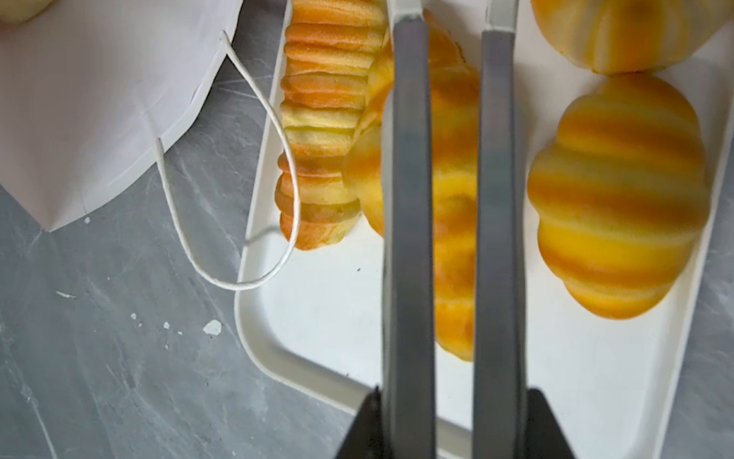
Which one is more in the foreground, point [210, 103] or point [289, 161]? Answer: point [289, 161]
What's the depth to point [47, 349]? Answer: approximately 38.9 cm
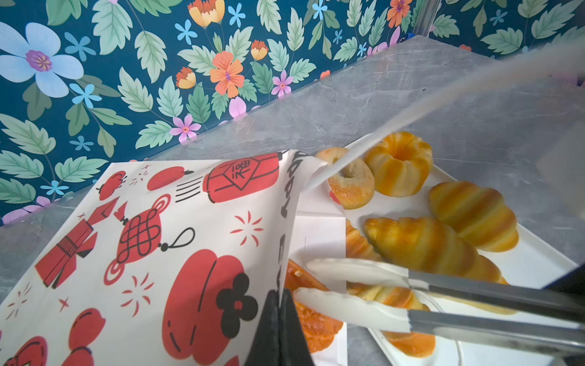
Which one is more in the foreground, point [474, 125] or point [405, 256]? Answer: point [405, 256]
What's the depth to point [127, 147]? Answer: approximately 40.3 cm
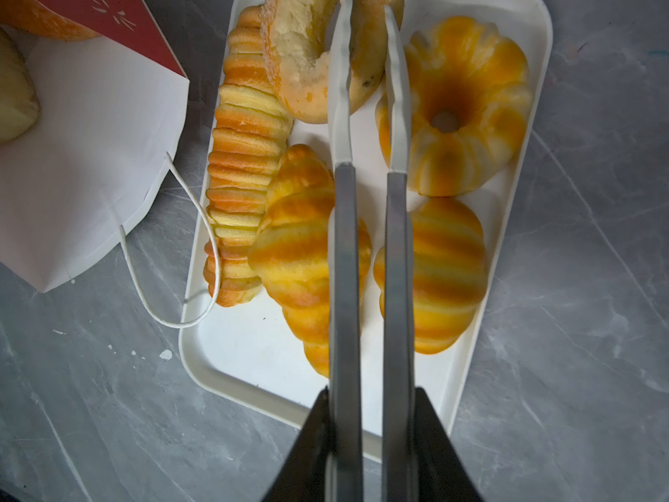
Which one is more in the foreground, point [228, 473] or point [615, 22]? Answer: point [615, 22]
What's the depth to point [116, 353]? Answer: approximately 29.4 cm
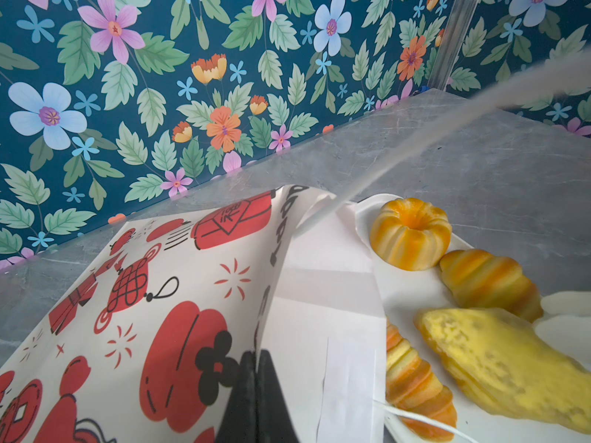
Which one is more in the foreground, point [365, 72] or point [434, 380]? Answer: point [434, 380]
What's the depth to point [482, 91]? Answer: approximately 68.1 cm
